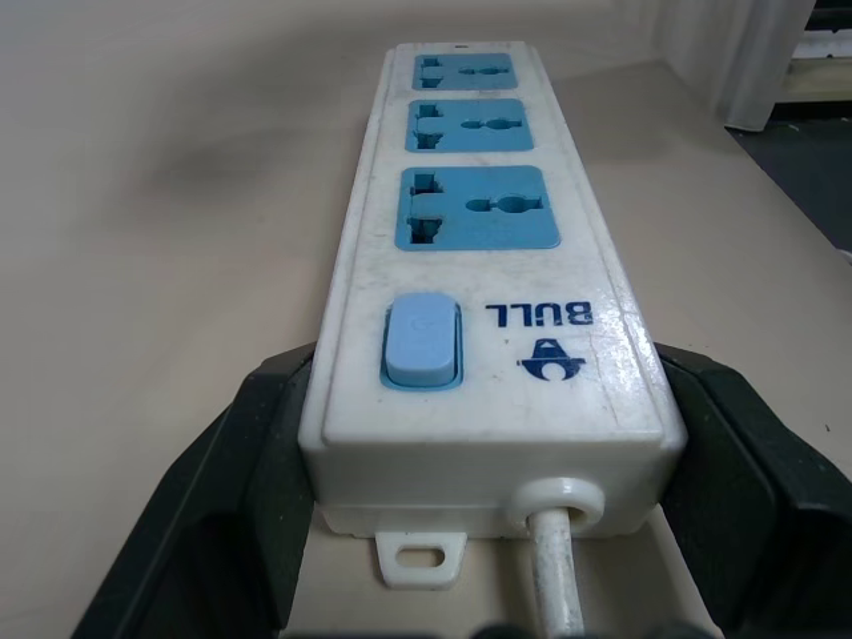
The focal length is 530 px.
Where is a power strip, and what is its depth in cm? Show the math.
Location: (486, 226)
Endpoints: (314, 359), (615, 254)
Size in the image = √((615 − 314)² + (359 − 254)²) = 319 px
True size ≈ 6.0 cm
Distance from the camera = focal length × true size / size in the image = 530 × 6.0 / 319 = 10.0 cm
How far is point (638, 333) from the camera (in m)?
0.087
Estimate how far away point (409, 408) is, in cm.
7.8
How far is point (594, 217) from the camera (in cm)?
11.1
